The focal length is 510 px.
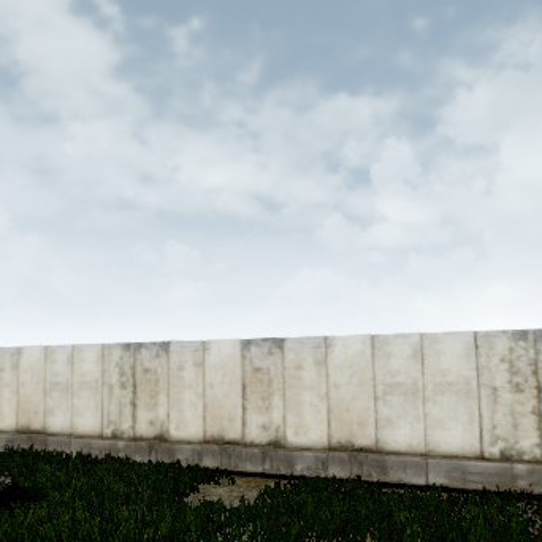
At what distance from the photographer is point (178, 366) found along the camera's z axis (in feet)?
48.6

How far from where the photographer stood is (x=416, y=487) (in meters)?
12.2

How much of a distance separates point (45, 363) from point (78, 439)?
9.44ft

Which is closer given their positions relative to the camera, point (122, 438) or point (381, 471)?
point (381, 471)

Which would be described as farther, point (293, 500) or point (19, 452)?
point (19, 452)

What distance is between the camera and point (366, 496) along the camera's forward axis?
9.96 meters

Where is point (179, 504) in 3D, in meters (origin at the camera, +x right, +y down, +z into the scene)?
(-1.96, 5.06, 10.49)

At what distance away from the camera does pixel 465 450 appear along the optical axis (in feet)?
37.9

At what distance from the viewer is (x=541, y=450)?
11.0m

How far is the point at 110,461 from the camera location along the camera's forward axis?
47.7 ft

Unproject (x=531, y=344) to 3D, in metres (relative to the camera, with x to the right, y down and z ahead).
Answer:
(5.90, 1.71, 11.44)

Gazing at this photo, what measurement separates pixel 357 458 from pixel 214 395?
171 inches

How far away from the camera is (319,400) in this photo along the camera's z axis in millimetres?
13066

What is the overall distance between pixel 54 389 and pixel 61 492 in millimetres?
5853

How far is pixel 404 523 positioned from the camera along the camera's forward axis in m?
8.71

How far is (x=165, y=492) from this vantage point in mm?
11151

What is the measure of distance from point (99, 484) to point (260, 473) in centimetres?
461

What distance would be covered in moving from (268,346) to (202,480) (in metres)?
3.94

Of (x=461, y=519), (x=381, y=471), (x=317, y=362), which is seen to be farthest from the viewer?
(x=317, y=362)

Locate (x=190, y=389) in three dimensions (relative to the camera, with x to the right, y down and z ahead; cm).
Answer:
(-234, 350, 1455)

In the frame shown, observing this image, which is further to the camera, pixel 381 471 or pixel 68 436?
pixel 68 436

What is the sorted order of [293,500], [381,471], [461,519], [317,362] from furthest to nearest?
1. [317,362]
2. [381,471]
3. [293,500]
4. [461,519]

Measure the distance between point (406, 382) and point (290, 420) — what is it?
321 centimetres
